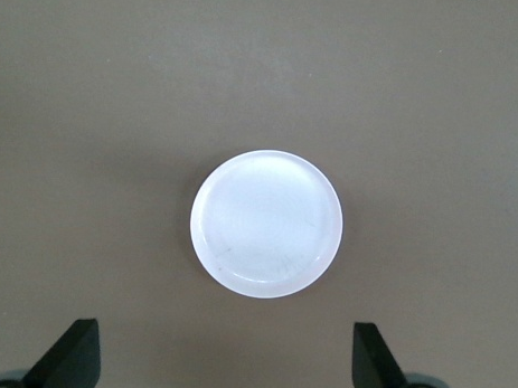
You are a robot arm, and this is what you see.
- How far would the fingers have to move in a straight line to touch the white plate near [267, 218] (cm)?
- 37.6 centimetres
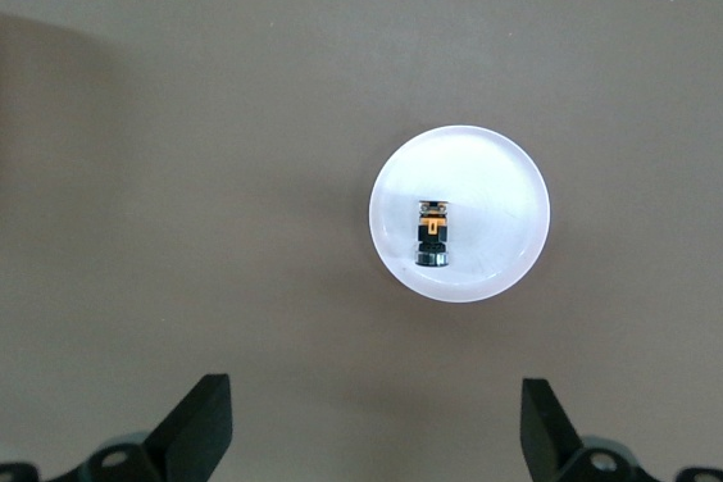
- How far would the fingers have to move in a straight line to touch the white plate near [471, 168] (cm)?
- 37.2 centimetres
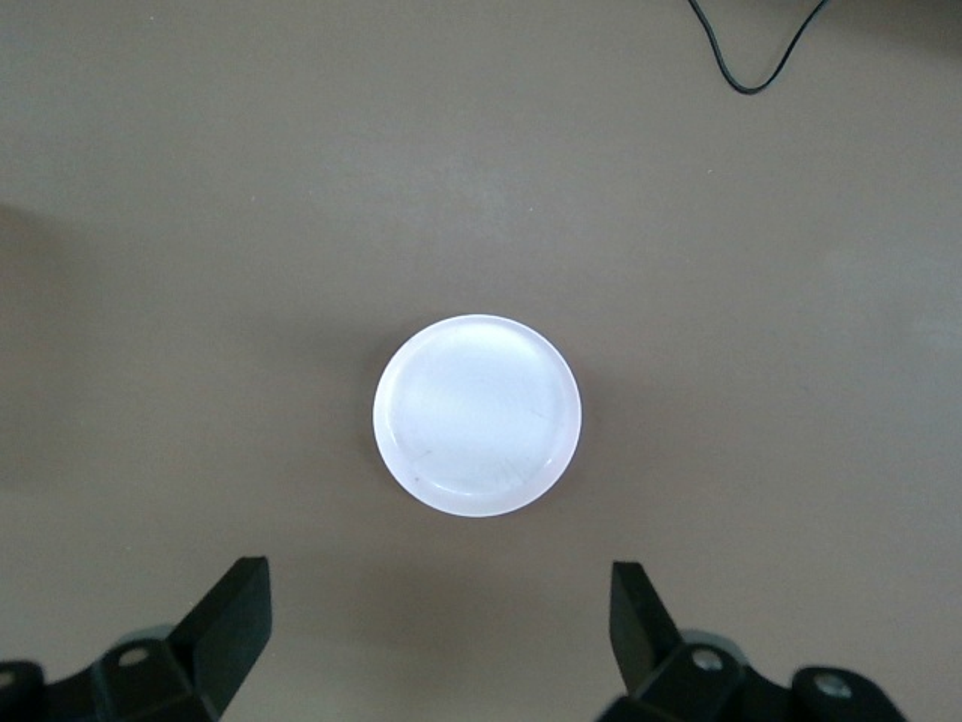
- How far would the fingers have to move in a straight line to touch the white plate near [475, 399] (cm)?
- 36.7 centimetres
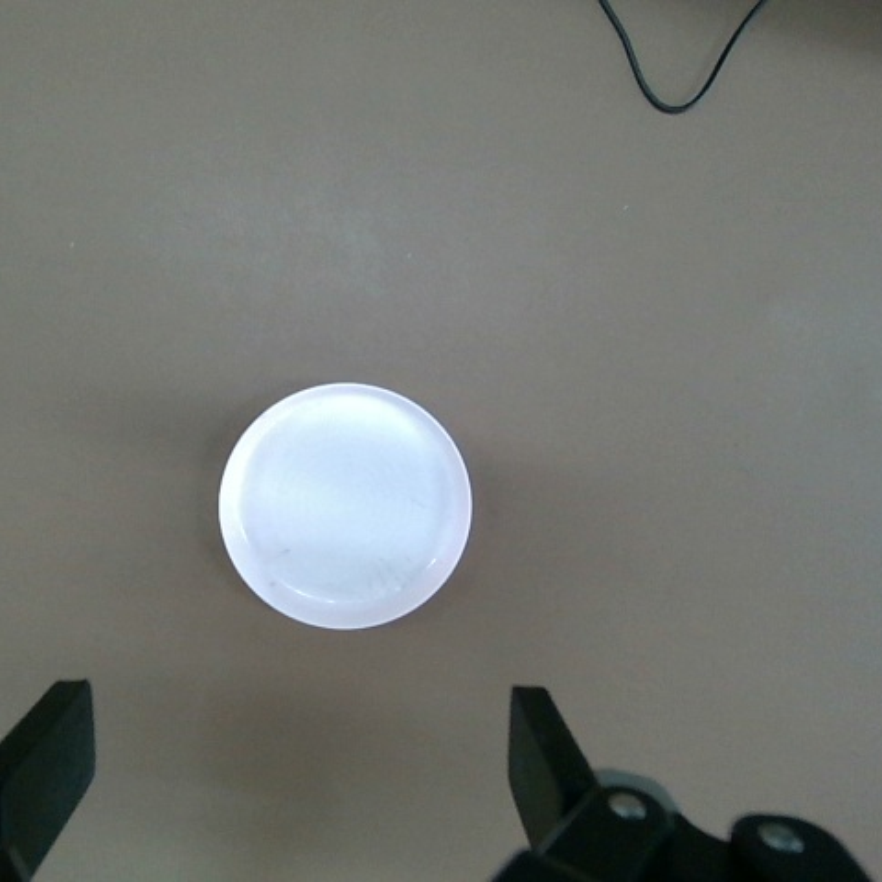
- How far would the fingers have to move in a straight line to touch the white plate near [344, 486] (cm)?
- 37.0 centimetres
